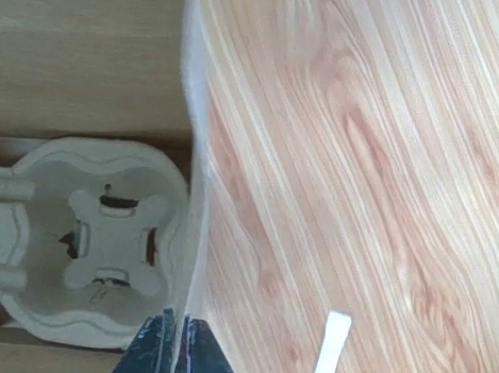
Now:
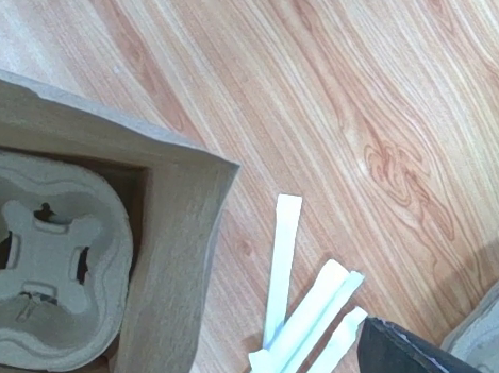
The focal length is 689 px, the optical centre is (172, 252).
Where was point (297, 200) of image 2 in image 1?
[346, 320]
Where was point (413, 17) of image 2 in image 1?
[469, 182]
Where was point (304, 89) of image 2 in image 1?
[368, 224]
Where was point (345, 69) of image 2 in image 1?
[405, 214]
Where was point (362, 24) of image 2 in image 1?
[425, 179]
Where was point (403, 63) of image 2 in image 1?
[456, 219]
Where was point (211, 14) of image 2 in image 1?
[299, 144]
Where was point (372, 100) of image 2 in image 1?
[425, 246]
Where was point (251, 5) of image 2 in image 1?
[334, 144]
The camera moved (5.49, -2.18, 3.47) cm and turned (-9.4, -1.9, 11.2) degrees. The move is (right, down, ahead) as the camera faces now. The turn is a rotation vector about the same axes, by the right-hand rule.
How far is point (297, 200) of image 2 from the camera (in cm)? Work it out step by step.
Same point in image 1: (346, 320)
Lens distortion: small
Without the rotation = (346, 320) rotated by (9.4, 1.9, -11.2) degrees = (370, 170)
Disparity in x = 370 - 297 = 73 px
Pixels from centre = 370 - 172 = 198 px
Depth = (focal length * move right - pixels from centre * move ahead) / disparity = (689 * 5.49 - 198 * 3.47) / 73 = (3782.61 - 687.06) / 73 = 3095.55 / 73 = 42.4 cm
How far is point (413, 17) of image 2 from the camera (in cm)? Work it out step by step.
Same point in image 1: (469, 182)
Lens distortion: small
Without the rotation = (469, 182) rotated by (9.4, 1.9, -11.2) degrees = (477, 1)
Disparity in x = 477 - 413 = 64 px
Pixels from centre = 477 - 172 = 305 px
Depth = (focal length * move right - pixels from centre * move ahead) / disparity = (689 * 5.49 - 305 * 3.47) / 64 = (3782.61 - 1058.35) / 64 = 2724.26 / 64 = 42.6 cm
